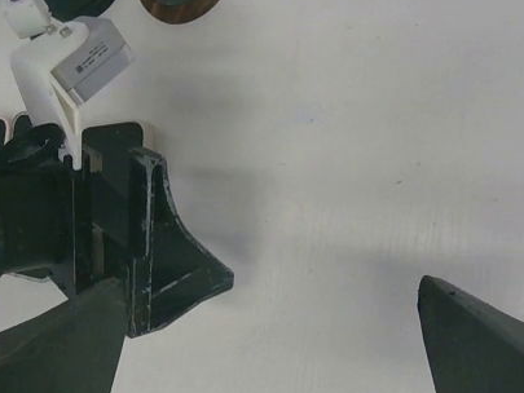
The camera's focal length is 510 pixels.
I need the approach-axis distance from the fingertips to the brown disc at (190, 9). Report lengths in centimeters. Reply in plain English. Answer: Along the gripper's pointing direction, the brown disc at (190, 9) lies ahead of the fingertips by 30.8 centimeters.
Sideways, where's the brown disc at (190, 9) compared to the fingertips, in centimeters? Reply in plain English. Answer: Measured sideways from the fingers, the position of the brown disc at (190, 9) is 6.8 centimeters to the left.
